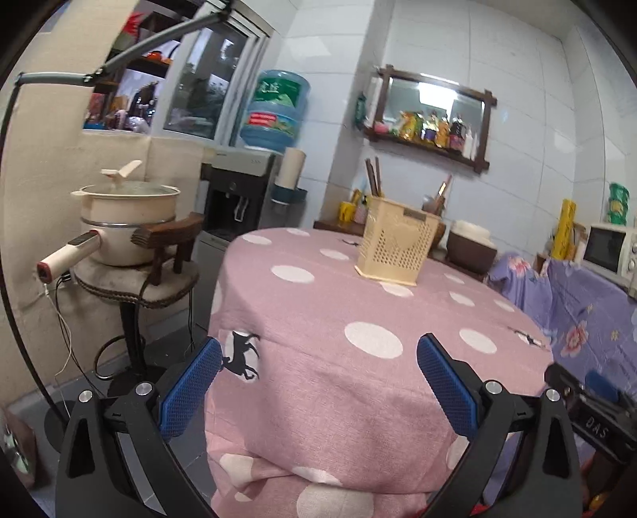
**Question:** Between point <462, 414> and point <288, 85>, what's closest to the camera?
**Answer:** Point <462, 414>

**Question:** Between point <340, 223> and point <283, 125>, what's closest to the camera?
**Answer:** Point <283, 125>

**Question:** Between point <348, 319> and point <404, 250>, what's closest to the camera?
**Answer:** Point <348, 319>

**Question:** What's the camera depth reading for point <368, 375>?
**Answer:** 0.200 m

